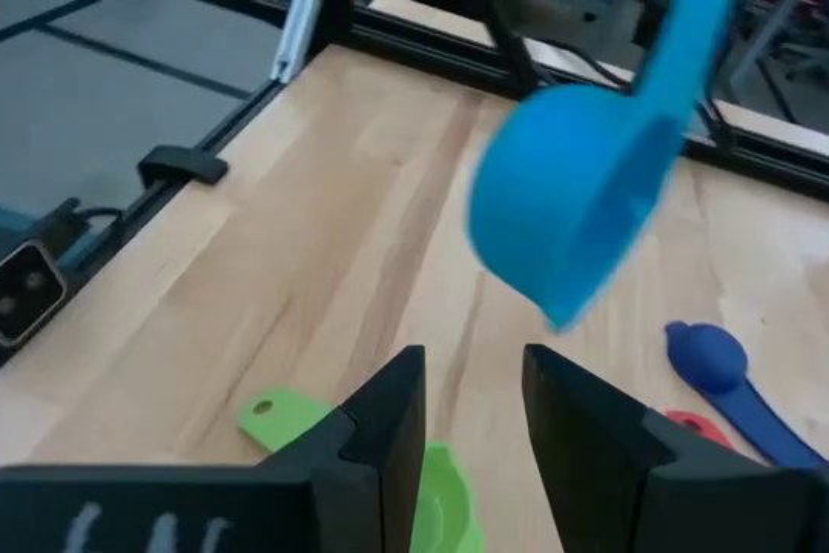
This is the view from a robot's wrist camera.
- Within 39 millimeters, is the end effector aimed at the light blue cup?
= Nope
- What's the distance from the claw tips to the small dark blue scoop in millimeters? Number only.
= 283
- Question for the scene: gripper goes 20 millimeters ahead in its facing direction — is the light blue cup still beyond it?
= Yep
